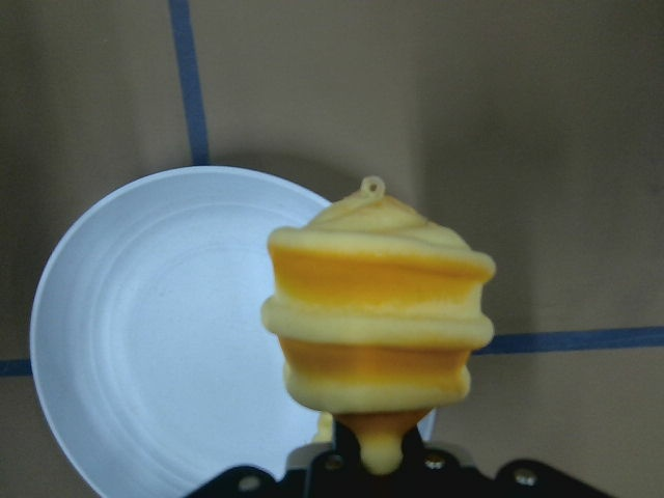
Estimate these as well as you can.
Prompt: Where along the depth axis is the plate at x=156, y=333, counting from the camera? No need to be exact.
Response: 26 cm or so.

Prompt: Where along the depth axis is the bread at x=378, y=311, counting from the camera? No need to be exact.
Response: 13 cm or so.

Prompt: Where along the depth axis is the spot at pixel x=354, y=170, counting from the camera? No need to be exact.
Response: 23 cm or so.

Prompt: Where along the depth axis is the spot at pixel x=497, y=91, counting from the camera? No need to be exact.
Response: 21 cm or so.

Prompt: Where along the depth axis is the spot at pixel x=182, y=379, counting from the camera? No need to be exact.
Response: 26 cm or so.

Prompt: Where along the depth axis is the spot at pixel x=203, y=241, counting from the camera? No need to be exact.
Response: 24 cm or so.

